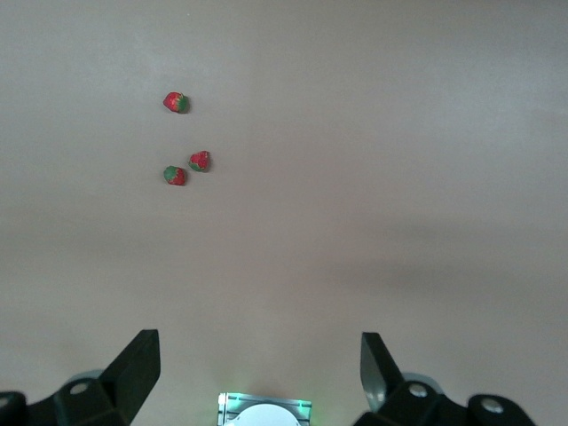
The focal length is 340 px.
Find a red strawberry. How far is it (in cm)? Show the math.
Pixel: (176, 102)
Edge pixels: (166, 97), (187, 107)
Apparent size = sqrt((187 - 166)**2 + (107 - 97)**2) = 23 px
Real size ~ 3.6 cm
Distance = focal length * real size / apparent size = 340 * 3.6 / 23 = 53.2 cm
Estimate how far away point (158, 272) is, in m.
0.655
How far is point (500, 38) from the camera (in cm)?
54.5
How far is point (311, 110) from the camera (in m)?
0.577
